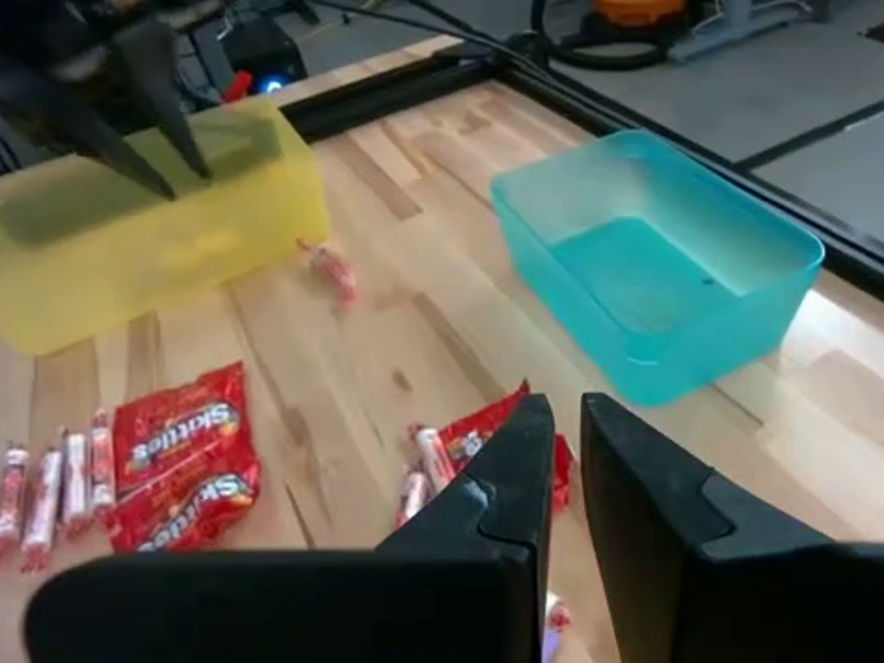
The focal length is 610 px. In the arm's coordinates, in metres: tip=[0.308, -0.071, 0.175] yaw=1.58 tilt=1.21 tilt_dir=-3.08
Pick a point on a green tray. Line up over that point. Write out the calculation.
Green tray: at (663, 272)
Spot straight below the gripper: below the picture
Gap right in the picture ≈ 0.063 m
Gap up in the picture ≈ 0.270 m
Picture right, in the arm's axes = (cos(yaw), sin(yaw)) = (cos(1.58), sin(1.58)) = (-0.009, 1.000)
Picture up, in the arm's axes = (-sin(yaw), cos(yaw)) = (-1.000, -0.009)
Move = gap right * picture right + gap up * picture up = 0.063 * (-0.009, 1.000) + 0.270 * (-1.000, -0.009) = (-0.271, 0.061) m
New position = tip + move = (0.308, -0.071) + (-0.271, 0.061) = (0.037, -0.010) m
Distance to move = sqrt((-0.271)^2 + 0.061^2) = 0.278 m
Lined up already (within 0.02 m)? 0.278 >= 0.02, so no
